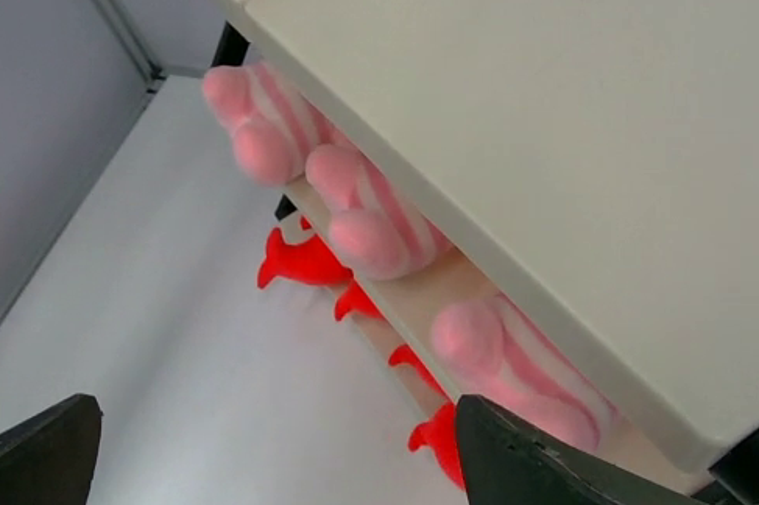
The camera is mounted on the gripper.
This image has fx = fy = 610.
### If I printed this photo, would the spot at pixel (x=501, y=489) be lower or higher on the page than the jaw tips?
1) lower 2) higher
1

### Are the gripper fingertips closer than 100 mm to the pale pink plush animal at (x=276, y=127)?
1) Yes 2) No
2

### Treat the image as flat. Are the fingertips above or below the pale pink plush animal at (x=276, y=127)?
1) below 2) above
1

